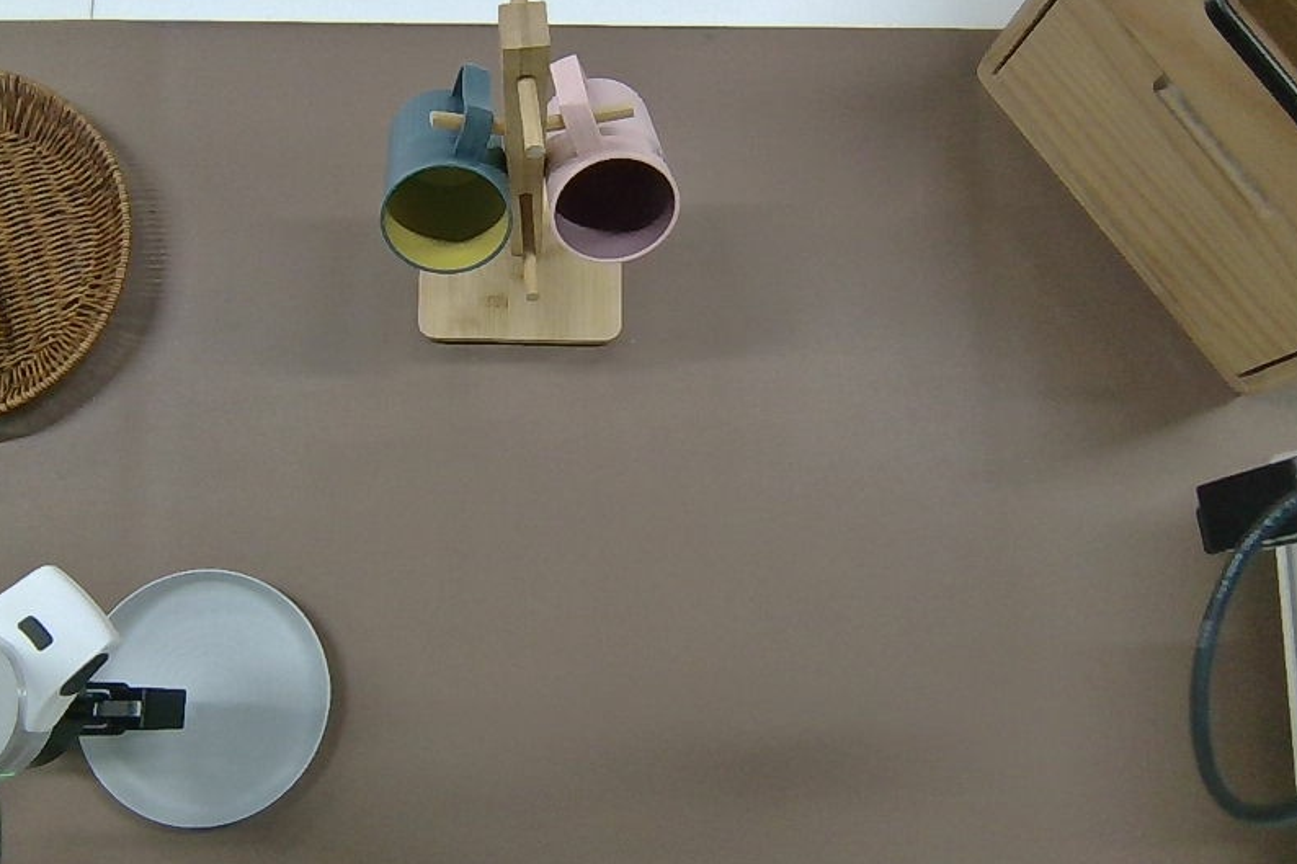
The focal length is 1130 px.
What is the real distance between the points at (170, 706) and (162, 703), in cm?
1.0
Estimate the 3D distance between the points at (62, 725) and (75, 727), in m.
0.017
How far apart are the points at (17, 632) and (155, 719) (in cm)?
13.0
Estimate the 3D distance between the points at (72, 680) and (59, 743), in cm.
7.5
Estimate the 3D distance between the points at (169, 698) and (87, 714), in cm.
5.8
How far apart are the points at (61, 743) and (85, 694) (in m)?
0.033
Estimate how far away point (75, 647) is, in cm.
63.9
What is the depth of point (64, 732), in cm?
68.6
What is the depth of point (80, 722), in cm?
70.4
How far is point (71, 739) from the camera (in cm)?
69.9
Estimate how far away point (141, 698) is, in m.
0.724
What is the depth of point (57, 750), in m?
0.692
